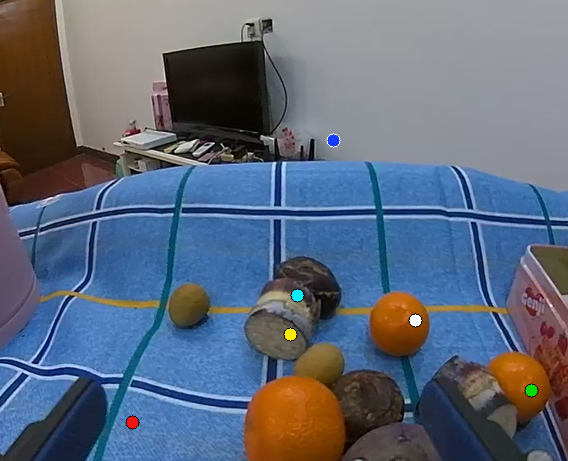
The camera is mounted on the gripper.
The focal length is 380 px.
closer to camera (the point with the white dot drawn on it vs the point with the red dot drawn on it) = point with the red dot drawn on it
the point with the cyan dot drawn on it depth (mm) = 211
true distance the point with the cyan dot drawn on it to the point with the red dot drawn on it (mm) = 113
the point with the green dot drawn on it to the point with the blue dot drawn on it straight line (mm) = 1552
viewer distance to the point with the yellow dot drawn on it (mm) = 195
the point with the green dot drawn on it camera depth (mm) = 145
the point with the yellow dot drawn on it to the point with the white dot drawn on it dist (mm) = 71
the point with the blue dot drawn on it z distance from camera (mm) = 1621
